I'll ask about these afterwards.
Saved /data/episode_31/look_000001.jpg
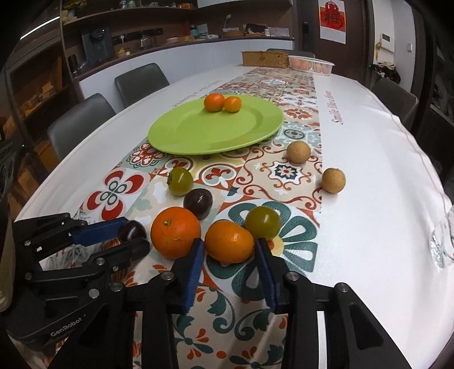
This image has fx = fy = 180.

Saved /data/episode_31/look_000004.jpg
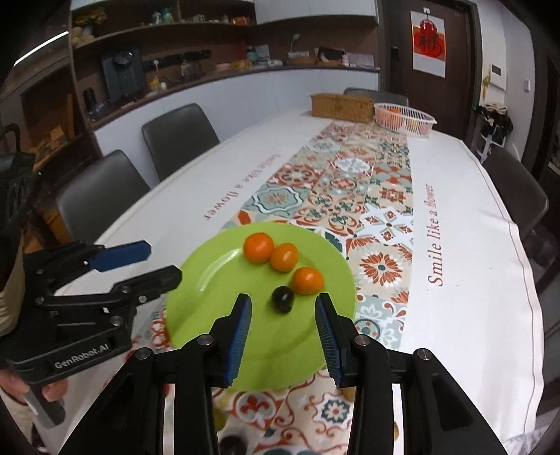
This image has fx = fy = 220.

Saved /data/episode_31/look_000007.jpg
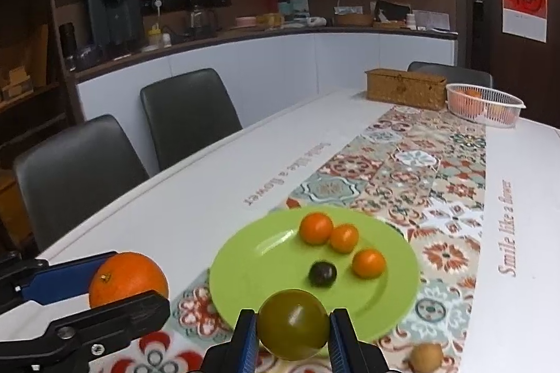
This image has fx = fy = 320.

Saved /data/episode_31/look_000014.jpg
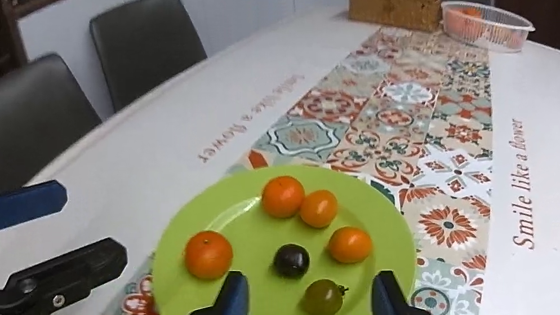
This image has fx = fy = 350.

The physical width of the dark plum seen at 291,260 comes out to 2.8 cm.
